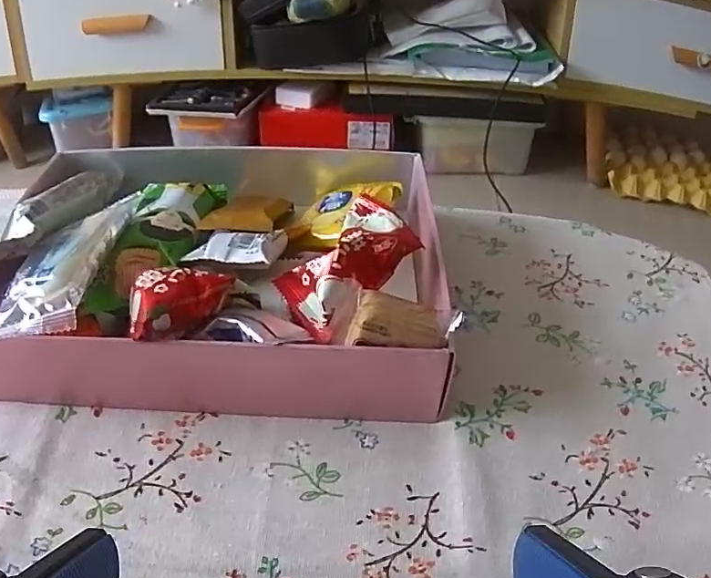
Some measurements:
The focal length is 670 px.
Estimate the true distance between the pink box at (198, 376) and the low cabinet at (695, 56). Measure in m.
I'd say 1.022 m.
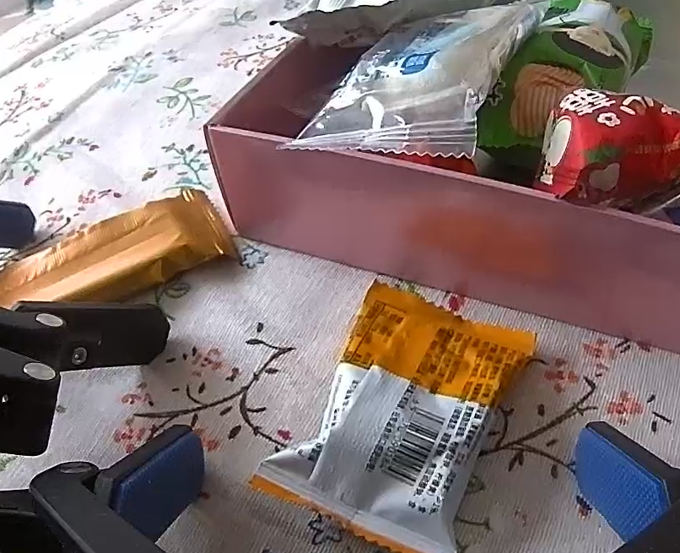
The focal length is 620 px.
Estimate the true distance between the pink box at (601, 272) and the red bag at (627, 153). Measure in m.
I'd say 0.032 m.
